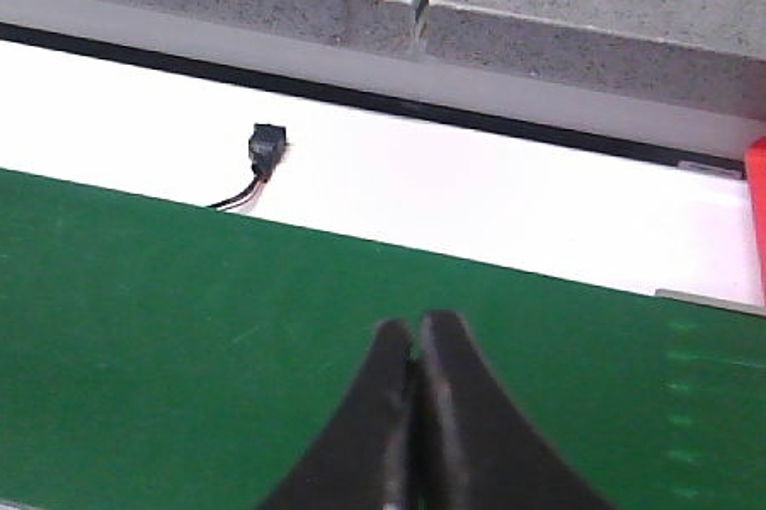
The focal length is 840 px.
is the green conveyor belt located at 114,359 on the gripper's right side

nope

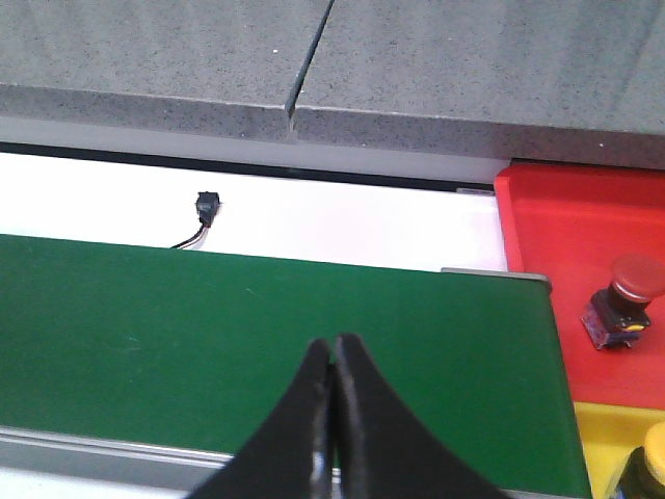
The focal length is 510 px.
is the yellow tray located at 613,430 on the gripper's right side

yep

